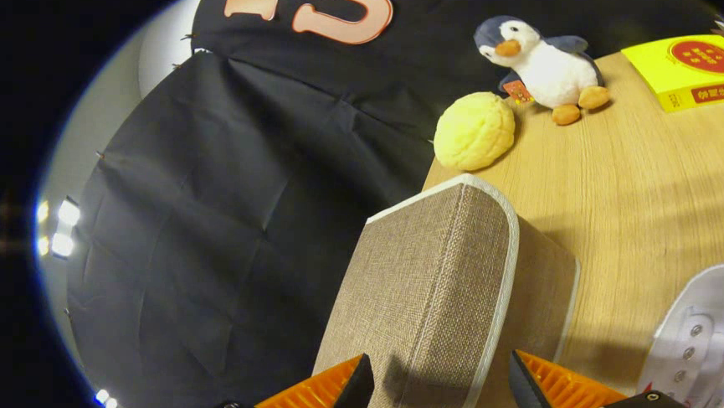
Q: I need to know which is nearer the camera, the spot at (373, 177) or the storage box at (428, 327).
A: the storage box at (428, 327)
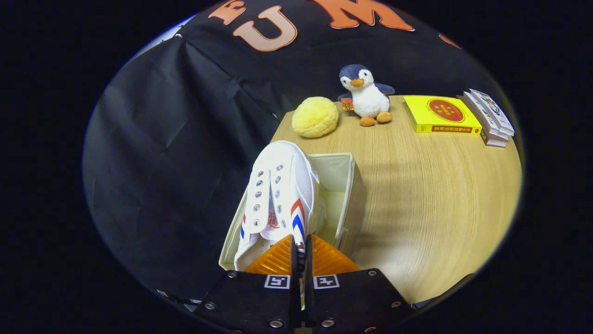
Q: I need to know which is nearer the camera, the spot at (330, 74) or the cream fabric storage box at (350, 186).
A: the cream fabric storage box at (350, 186)
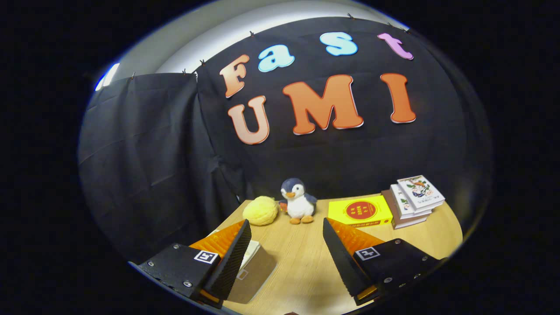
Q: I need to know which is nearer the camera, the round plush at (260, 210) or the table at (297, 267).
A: the table
